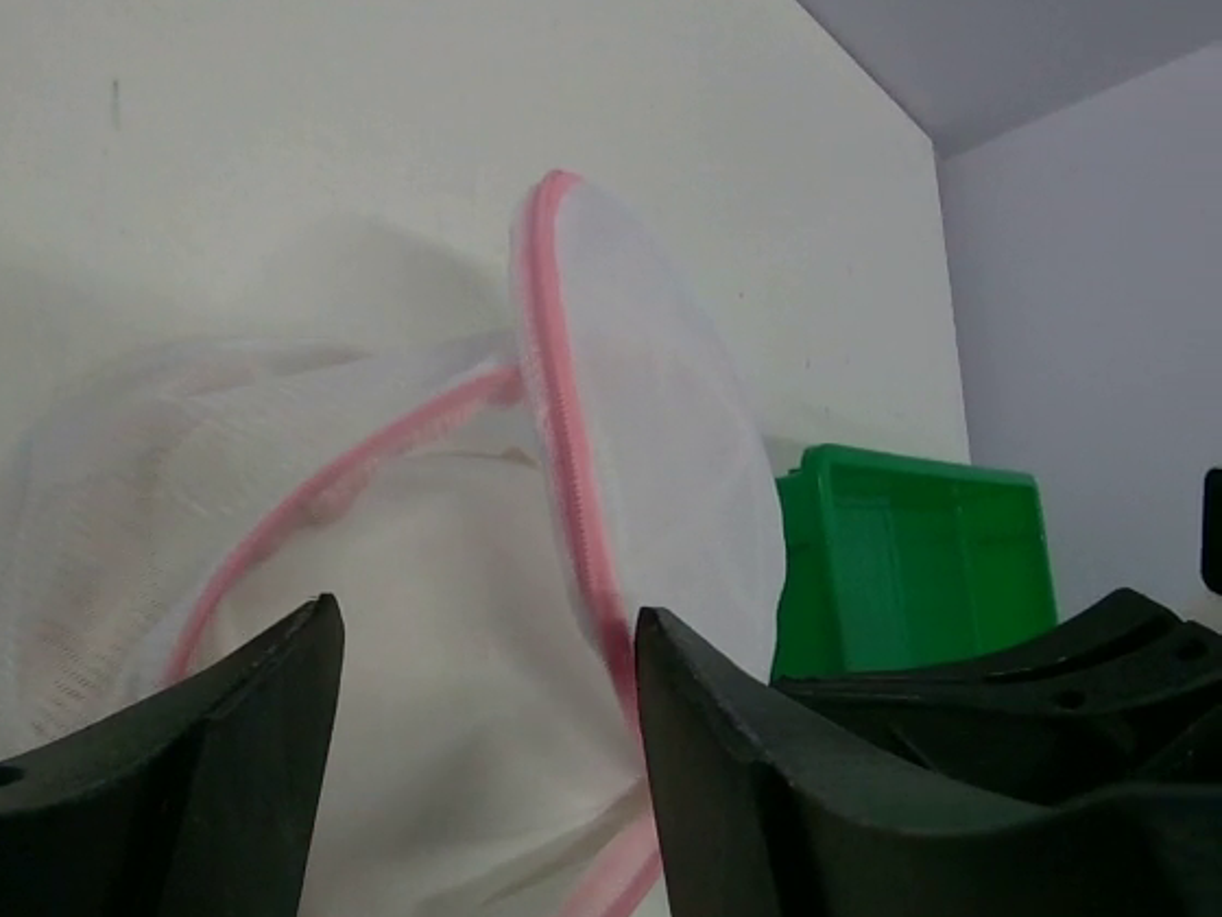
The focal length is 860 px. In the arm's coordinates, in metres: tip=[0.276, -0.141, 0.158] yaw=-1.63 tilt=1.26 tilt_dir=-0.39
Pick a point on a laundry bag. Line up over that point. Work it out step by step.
Laundry bag: pixel (186, 540)
Spot straight below the gripper: (151, 660)
Offset right in the picture ≈ -0.002 m
Offset up in the picture ≈ 0.033 m
Picture right, in the arm's axes = (cos(yaw), sin(yaw)) = (cos(-1.63), sin(-1.63)) = (-0.059, -0.998)
Picture up, in the arm's axes = (-sin(yaw), cos(yaw)) = (0.998, -0.059)
Move = offset right × picture right + offset up × picture up = -0.002 × (-0.059, -0.998) + 0.033 × (0.998, -0.059) = (0.033, 0.000) m
Goal = tip + move = (0.276, -0.141) + (0.033, 0.000) = (0.309, -0.141) m
Length of the move = √(0.033² + 0.000²) = 0.033 m
Lined up already (within 0.02 m)? 0.033 ≥ 0.02, so no
